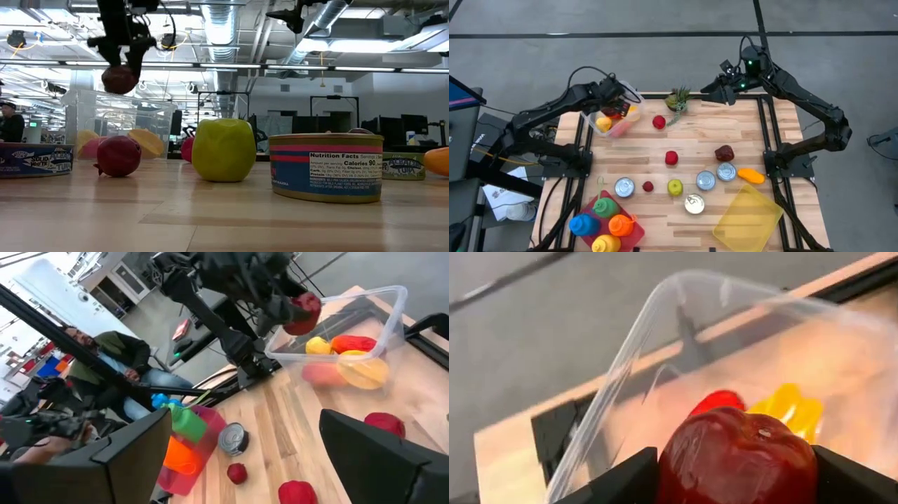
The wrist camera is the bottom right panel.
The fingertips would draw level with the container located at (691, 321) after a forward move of 17.0 cm.
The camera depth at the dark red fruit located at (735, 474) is 8.5 cm.
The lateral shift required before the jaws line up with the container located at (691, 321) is 2.7 cm to the left.
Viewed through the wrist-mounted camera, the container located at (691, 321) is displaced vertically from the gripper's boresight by 3.6 cm up.
